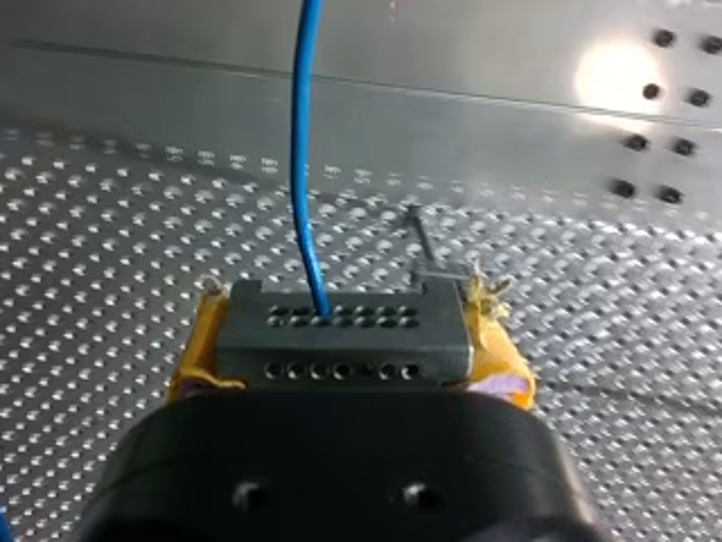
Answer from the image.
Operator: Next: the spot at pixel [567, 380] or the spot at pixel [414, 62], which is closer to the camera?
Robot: Closer: the spot at pixel [414, 62]
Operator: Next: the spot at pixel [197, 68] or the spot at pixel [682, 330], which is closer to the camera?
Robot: Closer: the spot at pixel [197, 68]
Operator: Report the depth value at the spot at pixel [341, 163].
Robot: 42.8 cm.
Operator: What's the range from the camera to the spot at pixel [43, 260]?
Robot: Estimated at 44.7 cm.
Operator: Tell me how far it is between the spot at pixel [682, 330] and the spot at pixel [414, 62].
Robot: ~26.1 cm
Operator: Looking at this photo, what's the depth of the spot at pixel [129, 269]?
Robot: Roughly 45.0 cm.
